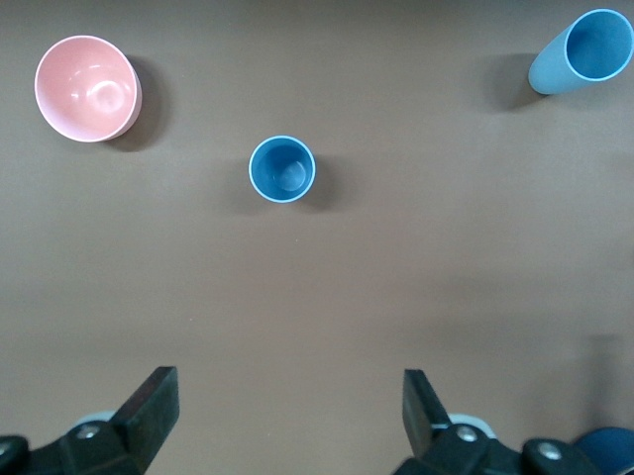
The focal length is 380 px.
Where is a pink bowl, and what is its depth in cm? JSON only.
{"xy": [87, 89], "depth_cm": 53.7}
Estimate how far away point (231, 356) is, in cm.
59.0
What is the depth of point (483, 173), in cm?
55.2
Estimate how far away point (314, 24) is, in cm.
53.5
